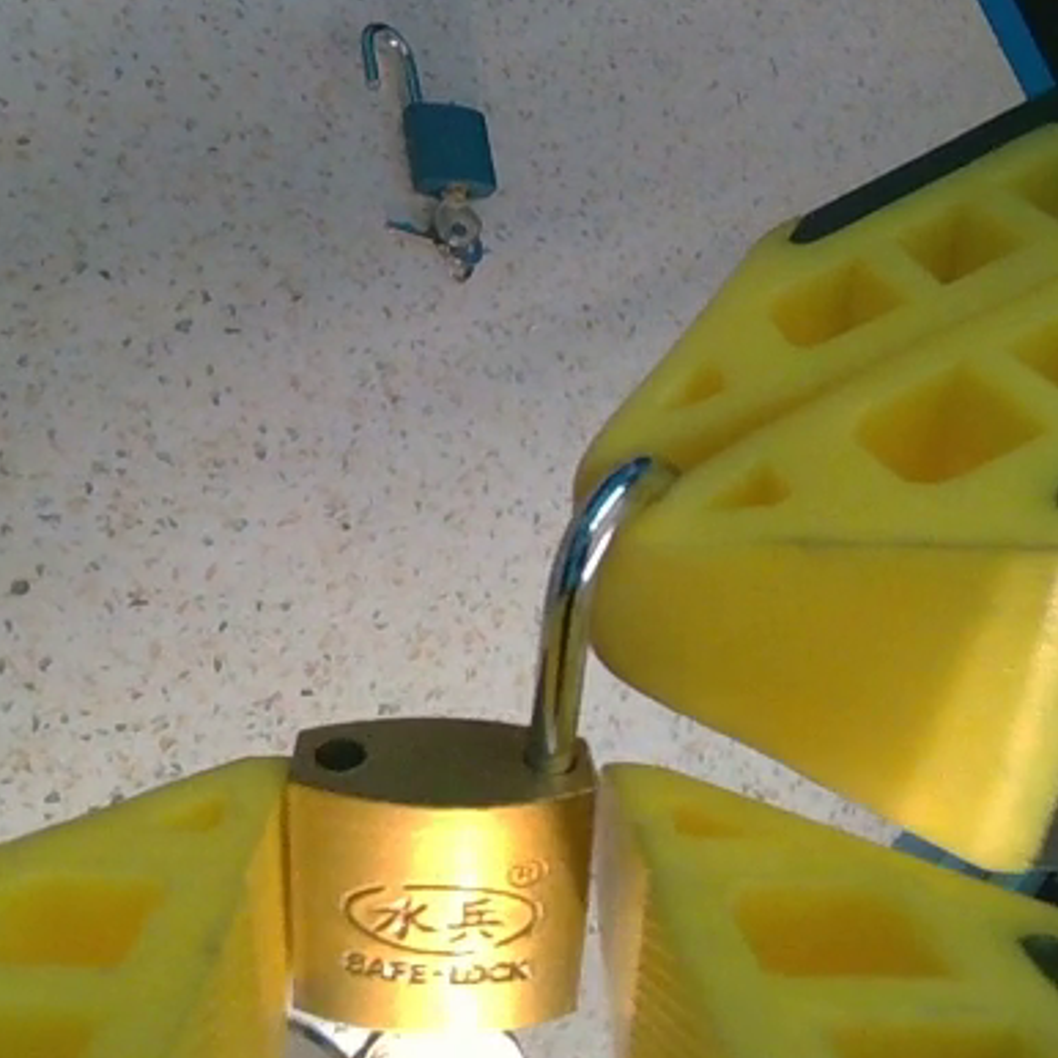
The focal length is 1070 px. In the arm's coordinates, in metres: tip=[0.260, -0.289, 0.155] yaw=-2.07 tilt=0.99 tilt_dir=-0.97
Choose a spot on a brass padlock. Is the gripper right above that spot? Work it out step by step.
Brass padlock: at (437, 829)
Spot straight below the gripper: (447, 820)
Gap right in the picture ≈ -0.006 m
Gap up in the picture ≈ -0.001 m
Picture right, in the arm's axes = (cos(yaw), sin(yaw)) = (cos(-2.07), sin(-2.07)) = (-0.479, -0.878)
Picture up, in the arm's axes = (-sin(yaw), cos(yaw)) = (0.878, -0.479)
Move = gap right × picture right + gap up × picture up = -0.006 × (-0.479, -0.878) + (-0.001) × (0.878, -0.479) = (0.002, 0.006) m
New position = tip + move = (0.260, -0.289) + (0.002, 0.006) = (0.262, -0.283) m
Length of the move = √(0.002² + 0.006²) = 0.006 m
Lined up (within 0.02 m)? 0.006 < 0.02, so yes
